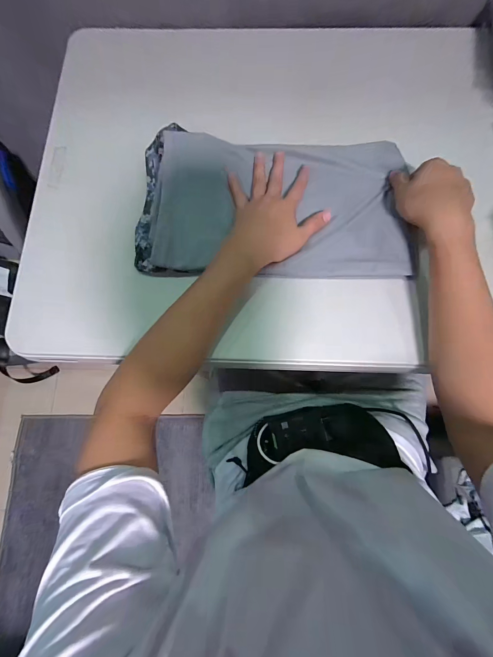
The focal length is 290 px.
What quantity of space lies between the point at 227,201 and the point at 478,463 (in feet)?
1.459

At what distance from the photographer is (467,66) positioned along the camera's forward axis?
470 millimetres

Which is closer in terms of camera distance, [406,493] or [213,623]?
[213,623]

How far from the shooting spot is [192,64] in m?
0.507

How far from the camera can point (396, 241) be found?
0.399 m

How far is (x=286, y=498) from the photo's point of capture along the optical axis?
1.146 feet

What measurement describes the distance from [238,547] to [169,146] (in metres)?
0.511

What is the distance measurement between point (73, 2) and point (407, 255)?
1025 millimetres

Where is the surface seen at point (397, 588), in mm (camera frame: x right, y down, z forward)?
(110, 189, 208)

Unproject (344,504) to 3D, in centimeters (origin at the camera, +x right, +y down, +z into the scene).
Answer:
(10.7, 19.3, 31.3)

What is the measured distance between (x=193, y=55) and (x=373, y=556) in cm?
74.6

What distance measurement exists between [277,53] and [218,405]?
0.652 m

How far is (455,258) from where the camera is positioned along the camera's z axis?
326 millimetres

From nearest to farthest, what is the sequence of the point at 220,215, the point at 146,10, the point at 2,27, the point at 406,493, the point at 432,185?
the point at 406,493 → the point at 432,185 → the point at 220,215 → the point at 2,27 → the point at 146,10

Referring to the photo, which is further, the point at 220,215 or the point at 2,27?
the point at 2,27

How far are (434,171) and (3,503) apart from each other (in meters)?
1.550

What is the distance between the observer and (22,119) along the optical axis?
80.9 cm

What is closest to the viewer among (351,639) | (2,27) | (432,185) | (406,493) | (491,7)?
(351,639)

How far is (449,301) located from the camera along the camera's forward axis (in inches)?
13.16

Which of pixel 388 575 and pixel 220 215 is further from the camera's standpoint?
pixel 220 215

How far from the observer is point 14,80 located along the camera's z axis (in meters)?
0.745

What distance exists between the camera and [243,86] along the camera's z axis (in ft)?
1.769

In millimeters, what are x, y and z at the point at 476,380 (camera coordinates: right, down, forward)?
(252, 57, 313)
